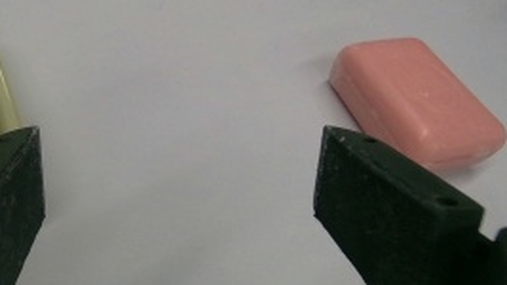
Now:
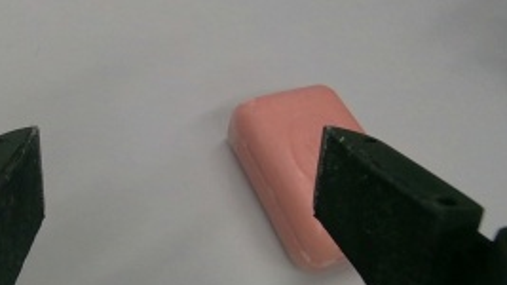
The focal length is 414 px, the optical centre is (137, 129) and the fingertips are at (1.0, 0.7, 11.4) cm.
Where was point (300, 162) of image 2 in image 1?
[403, 91]
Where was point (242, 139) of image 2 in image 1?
[346, 75]
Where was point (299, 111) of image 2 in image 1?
[396, 54]
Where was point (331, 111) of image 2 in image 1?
[423, 56]
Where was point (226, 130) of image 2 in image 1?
[330, 70]
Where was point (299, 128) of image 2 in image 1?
[397, 66]
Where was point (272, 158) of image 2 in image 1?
[376, 86]
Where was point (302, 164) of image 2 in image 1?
[404, 93]
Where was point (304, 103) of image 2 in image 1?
[400, 49]
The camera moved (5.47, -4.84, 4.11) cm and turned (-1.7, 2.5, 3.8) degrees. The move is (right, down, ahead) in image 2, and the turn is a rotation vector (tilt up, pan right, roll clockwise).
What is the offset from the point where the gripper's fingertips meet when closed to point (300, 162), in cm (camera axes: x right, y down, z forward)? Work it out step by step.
Match in image 1: (403, 91)
Lens distortion: small
With the camera's turn undone = (403, 91) rotated by (1.7, -2.5, -3.8) degrees = (376, 63)
Shift in y = 63 − 162 = -99 px
Pixels from centre = 63 − 129 = -66 px
Depth = (focal length × move down − pixels from centre × move ahead) / shift = (414 × (-4.84) − (-66) × 4.11) / (-99) = (-2003.76 − (-271.26)) / (-99) = -1732.5 / (-99) = 17.5 cm
Right of the camera = (x − centre x) × depth / focal length = (300 − 137) × 17.5 / 414 = 6.9 cm
Down from the camera = (y − centre y) × depth / focal length = (162 − 129) × 17.5 / 414 = 1.4 cm
Offset = (right, down, depth) − fingertips = (6.9, 1.4, 17.5) − (1.0, 0.7, 11.4) = (5.9, 0.7, 6.1) cm
If I closed now, would that point be between the fingertips? no
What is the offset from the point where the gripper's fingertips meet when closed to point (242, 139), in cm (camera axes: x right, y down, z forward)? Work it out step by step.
Match in image 1: (346, 75)
Lens distortion: small
With the camera's turn undone = (346, 75) rotated by (1.7, -2.5, -3.8) degrees = (320, 51)
Shift in y = 51 − 139 = -88 px
Pixels from centre = 51 − 129 = -78 px
Depth = (focal length × move down − pixels from centre × move ahead) / shift = (414 × (-4.84) − (-78) × 4.11) / (-88) = (-2003.76 − (-320.58)) / (-88) = -1683.18 / (-88) = 19.1 cm
Right of the camera = (x − centre x) × depth / focal length = (242 − 137) × 19.1 / 414 = 4.8 cm
Down from the camera = (y − centre y) × depth / focal length = (139 − 129) × 19.1 / 414 = 0.5 cm
Offset = (right, down, depth) − fingertips = (4.8, 0.5, 19.1) − (1.0, 0.7, 11.4) = (3.8, -0.2, 7.7) cm
If I closed now, would that point be between the fingertips? no
